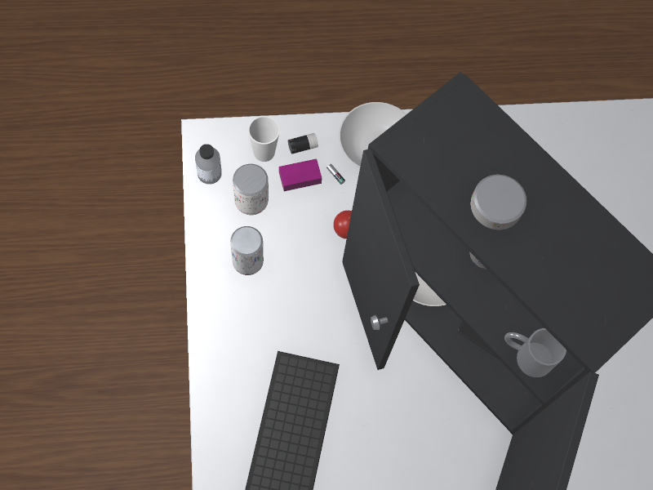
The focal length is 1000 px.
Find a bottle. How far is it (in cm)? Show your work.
Position in the image: (208, 164)
Opposite edges: (195, 165), (221, 162)
Span in pixels = sqrt((221 - 195)**2 + (165 - 162)**2) = 26 px
Actual span ~ 5.3 cm
Depth = focal length * actual span / span in pixels = 1000 * 5.3 / 26 = 203.8 cm
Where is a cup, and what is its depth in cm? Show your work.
Position in the image: (264, 134)
Opposite edges: (264, 116), (264, 161)
Span in pixels = 161 - 116 = 45 px
Actual span ~ 10.2 cm
Depth = focal length * actual span / span in pixels = 1000 * 10.2 / 45 = 226.7 cm
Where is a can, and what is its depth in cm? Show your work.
Position in the image: (498, 202)
Opposite edges: (486, 226), (510, 177)
Span in pixels = sqrt((510 - 486)**2 + (226 - 177)**2) = 55 px
Actual span ~ 8.9 cm
Depth = focal length * actual span / span in pixels = 1000 * 8.9 / 55 = 161.8 cm
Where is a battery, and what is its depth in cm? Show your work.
Position in the image: (303, 143)
Opposite edges: (289, 147), (316, 139)
Span in pixels = sqrt((316 - 289)**2 + (147 - 139)**2) = 28 px
Actual span ~ 6.3 cm
Depth = focal length * actual span / span in pixels = 1000 * 6.3 / 28 = 225.0 cm
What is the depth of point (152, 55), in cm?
328.9
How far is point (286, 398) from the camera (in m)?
2.018
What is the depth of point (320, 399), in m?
2.020
